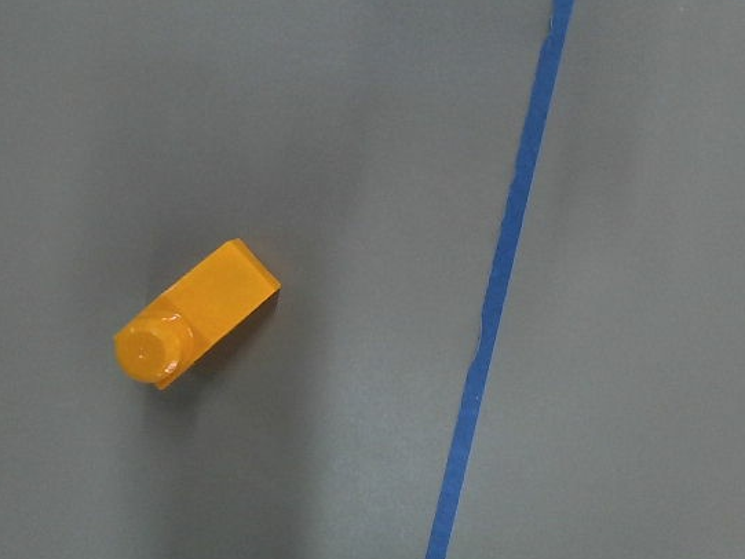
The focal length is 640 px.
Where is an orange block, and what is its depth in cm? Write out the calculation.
Location: (222, 291)
Edges: (127, 372), (257, 259)
Size in the image = sqrt((257 - 127)**2 + (372 - 259)**2) = 172 px
Actual size ~ 7.3 cm
Depth = focal length * actual size / size in the image = 640 * 7.3 / 172 = 27.2 cm
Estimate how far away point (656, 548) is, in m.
0.321
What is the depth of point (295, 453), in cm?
31.5
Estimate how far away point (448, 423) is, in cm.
31.4
